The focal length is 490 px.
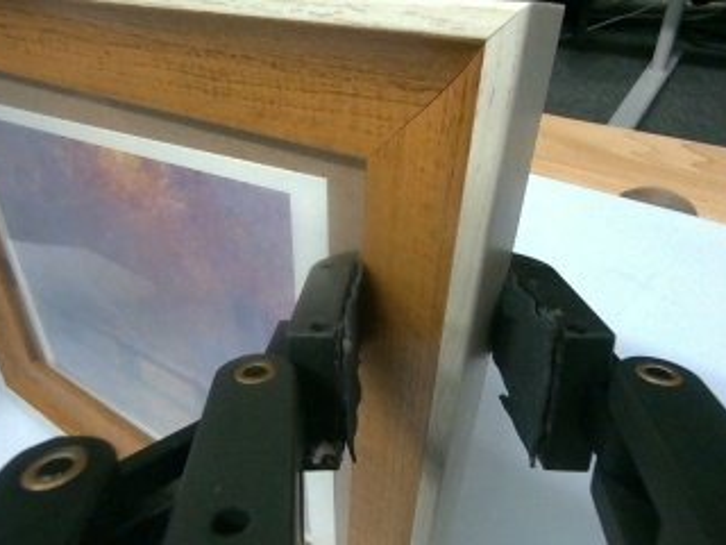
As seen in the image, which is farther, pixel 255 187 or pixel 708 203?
pixel 708 203

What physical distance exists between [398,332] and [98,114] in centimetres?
11.0

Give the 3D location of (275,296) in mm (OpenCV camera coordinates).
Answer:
(-22, 6, 125)

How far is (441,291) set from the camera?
0.277 feet

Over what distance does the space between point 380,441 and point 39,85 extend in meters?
0.150

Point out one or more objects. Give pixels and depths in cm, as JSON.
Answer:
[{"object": "small round cutout", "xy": [659, 200], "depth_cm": 31.5}]

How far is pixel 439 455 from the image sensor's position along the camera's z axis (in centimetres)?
9.8

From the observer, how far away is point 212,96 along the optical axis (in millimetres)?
99

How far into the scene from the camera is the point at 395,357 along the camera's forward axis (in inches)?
3.74

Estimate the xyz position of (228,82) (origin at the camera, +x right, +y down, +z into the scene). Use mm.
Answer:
(-26, -36, 95)

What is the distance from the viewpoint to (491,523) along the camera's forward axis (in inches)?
7.61

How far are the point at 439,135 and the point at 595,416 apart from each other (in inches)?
1.94

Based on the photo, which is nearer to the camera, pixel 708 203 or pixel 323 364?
pixel 323 364

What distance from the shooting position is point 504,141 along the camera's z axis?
74 mm

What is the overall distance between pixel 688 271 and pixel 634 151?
132 millimetres

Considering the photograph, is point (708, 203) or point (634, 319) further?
point (708, 203)

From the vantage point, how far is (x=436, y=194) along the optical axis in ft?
0.257

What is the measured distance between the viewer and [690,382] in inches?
2.58
